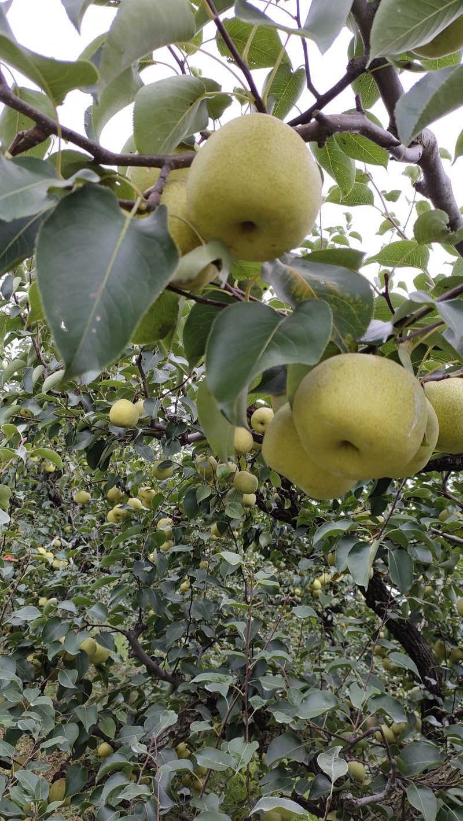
Could a parallel gripper set to 10 centimetres close around the large yellow-green pear @ (254,187)? Yes.
What's the depth of the large yellow-green pear @ (254,187) in this frame? Round it. Write numbers in words. Forty-one centimetres.
i need the depth for the green leaf @ (99,274)
Round it. Write numbers in words. Thirty-seven centimetres.
The green leaf @ (99,274) width? Round it. Write numbers in words. Seven centimetres.
